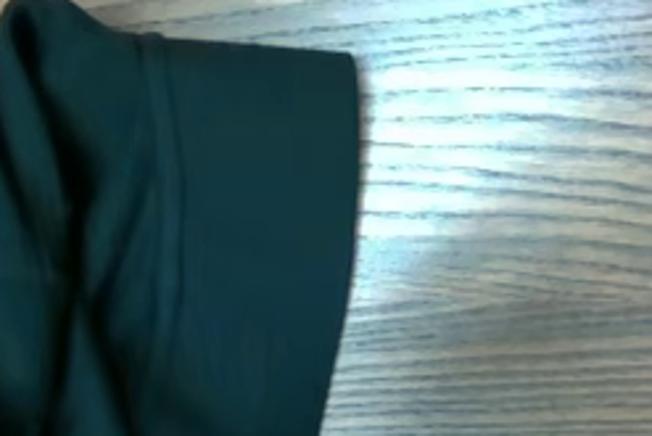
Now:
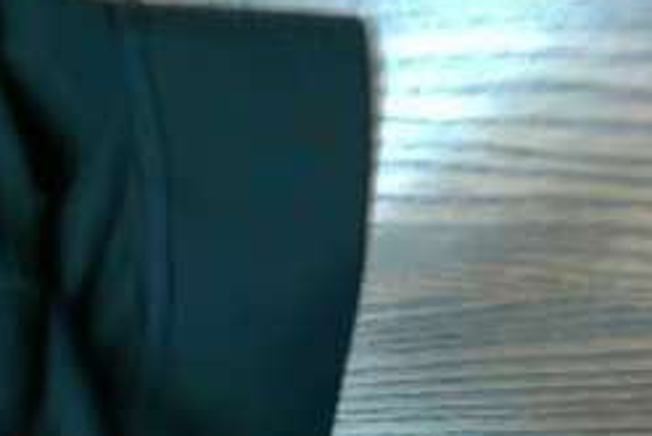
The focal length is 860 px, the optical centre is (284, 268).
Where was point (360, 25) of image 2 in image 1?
[352, 61]
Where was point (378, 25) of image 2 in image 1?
[368, 61]
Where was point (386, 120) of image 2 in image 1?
[373, 144]
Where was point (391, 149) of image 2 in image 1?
[378, 170]
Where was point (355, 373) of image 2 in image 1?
[343, 371]
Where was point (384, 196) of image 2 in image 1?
[370, 212]
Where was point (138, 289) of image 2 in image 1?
[150, 292]
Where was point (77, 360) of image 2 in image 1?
[95, 351]
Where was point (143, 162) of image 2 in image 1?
[159, 178]
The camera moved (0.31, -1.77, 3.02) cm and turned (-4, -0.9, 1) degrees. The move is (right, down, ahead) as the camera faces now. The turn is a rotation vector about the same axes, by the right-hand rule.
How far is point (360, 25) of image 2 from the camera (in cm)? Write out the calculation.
Match in image 1: (352, 61)
Lens distortion: small
Without the rotation = (352, 61) rotated by (4, 0.9, -1) degrees = (363, -5)
Disparity in y = -5 - 25 = -30 px
Pixels from centre = -5 - 268 = -273 px
Depth = (focal length * move down - pixels from centre * move ahead) / disparity = (860 * (-1.77) - (-273) * 3.02) / (-30) = (-1522.2 - (-824.46)) / (-30) = -697.74 / (-30) = 23.3 cm
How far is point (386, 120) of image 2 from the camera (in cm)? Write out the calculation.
Match in image 1: (373, 144)
Lens distortion: small
Without the rotation = (373, 144) rotated by (4, 0.9, -1) degrees = (385, 80)
Disparity in y = 80 - 120 = -40 px
Pixels from centre = 80 - 268 = -188 px
Depth = (focal length * move down - pixels from centre * move ahead) / disparity = (860 * (-1.77) - (-188) * 3.02) / (-40) = (-1522.2 - (-567.76)) / (-40) = -954.44 / (-40) = 23.9 cm
